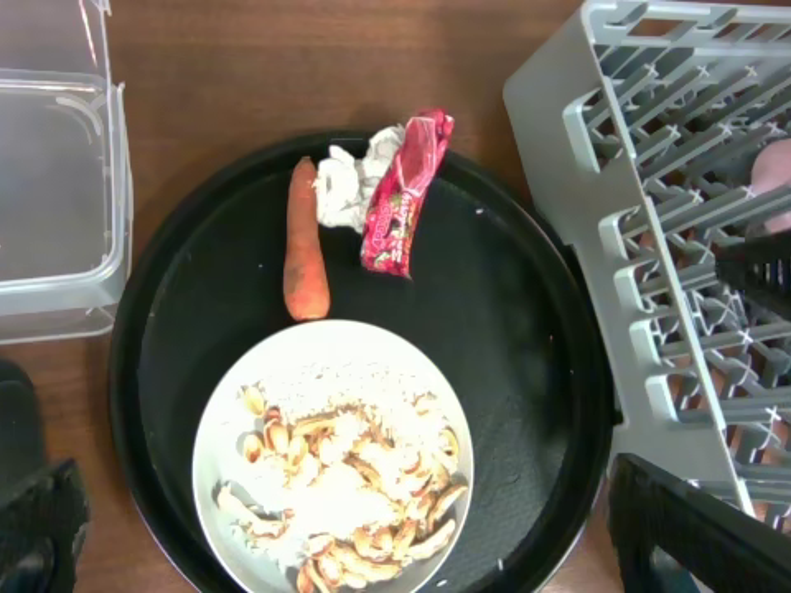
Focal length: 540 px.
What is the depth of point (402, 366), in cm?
37.8
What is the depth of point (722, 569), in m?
0.067
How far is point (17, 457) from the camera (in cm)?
31.9
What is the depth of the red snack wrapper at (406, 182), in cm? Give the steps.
Real size ≈ 12.9 cm
Opposite edges: (380, 271), (427, 111)
Apparent size = √((427 − 380)² + (271 − 111)²) = 167 px
Depth = focal length × real size / apparent size = 540 × 12.9 / 167 = 41.7 cm
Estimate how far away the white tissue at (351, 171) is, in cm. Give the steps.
Real size ≈ 4.2 cm
Opposite edges: (327, 160), (378, 183)
Apparent size = √((378 − 327)² + (183 − 160)²) = 56 px
Depth = focal length × real size / apparent size = 540 × 4.2 / 56 = 40.5 cm
